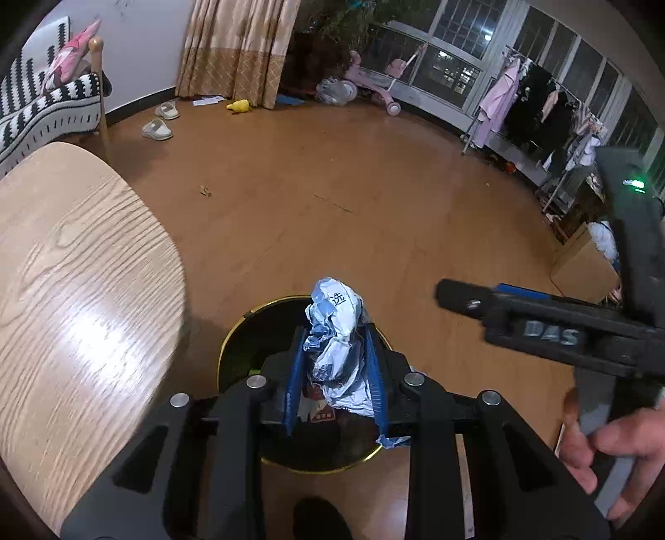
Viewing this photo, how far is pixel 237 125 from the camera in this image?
1.215 m

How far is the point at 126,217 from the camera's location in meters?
0.143

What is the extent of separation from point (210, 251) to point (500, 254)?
1279 mm

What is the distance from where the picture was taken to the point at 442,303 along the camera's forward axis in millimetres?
146

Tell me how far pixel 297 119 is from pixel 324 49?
0.885 meters

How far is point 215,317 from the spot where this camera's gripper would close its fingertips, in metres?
0.522

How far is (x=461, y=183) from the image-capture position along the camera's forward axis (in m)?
1.515

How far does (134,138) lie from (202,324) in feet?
4.067

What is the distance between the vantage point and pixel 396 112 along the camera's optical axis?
2151 millimetres

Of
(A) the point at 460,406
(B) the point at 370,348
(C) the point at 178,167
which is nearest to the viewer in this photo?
(A) the point at 460,406

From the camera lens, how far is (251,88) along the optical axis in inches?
53.29

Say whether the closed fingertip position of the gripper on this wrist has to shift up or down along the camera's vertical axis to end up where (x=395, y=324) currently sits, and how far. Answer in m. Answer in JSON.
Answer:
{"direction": "down", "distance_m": 0.118}

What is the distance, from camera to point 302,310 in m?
0.370

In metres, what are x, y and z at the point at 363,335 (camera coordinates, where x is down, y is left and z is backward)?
(0.028, -0.012, -0.107)

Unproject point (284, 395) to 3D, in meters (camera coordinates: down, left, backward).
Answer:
(0.039, 0.015, -0.071)

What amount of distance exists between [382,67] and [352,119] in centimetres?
107.0

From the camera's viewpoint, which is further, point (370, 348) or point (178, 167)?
point (178, 167)

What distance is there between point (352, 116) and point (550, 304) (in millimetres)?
2101

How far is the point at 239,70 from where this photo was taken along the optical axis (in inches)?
50.10

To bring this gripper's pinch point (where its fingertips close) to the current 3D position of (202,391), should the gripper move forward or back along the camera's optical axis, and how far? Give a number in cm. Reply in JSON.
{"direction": "forward", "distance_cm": 31.6}

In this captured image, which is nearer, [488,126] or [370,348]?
[370,348]

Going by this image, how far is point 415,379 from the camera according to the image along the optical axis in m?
0.073

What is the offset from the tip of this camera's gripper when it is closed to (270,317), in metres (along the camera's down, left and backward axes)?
(0.036, 0.093, -0.232)

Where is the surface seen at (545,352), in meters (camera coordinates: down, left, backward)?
(0.033, -0.086, -0.073)

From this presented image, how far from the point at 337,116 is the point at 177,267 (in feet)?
6.280

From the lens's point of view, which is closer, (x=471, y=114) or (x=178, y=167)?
(x=178, y=167)

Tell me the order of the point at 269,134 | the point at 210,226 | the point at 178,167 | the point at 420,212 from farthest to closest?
the point at 269,134 → the point at 420,212 → the point at 178,167 → the point at 210,226
